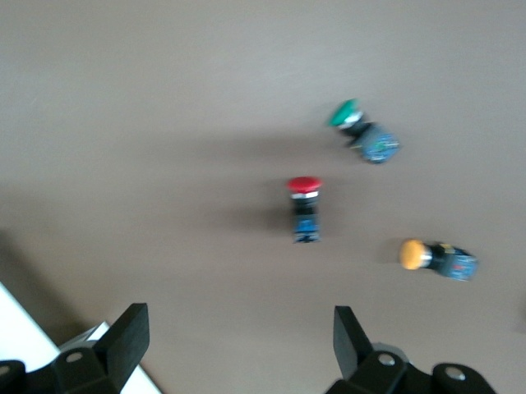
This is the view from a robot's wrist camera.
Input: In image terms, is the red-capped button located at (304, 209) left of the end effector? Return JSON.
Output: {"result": false}
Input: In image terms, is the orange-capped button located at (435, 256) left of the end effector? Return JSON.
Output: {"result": false}
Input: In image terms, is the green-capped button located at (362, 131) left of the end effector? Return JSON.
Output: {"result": false}
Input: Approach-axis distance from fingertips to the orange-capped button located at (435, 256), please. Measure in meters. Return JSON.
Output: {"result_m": 0.227}
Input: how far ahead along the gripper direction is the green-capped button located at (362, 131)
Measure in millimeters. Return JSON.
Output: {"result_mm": 213}
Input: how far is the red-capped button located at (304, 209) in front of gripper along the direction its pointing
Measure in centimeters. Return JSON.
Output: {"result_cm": 22.8}
